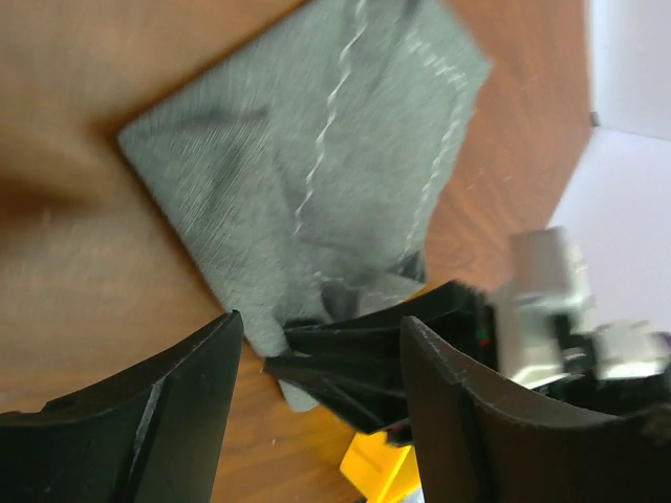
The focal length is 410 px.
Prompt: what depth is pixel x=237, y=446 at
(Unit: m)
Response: 0.292m.

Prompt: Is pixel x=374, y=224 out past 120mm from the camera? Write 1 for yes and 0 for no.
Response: 1

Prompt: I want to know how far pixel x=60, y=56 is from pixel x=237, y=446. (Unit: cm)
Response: 26.0cm.

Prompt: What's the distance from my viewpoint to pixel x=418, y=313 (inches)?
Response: 8.9in.

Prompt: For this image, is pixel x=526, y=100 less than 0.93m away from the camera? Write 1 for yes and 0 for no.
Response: 1

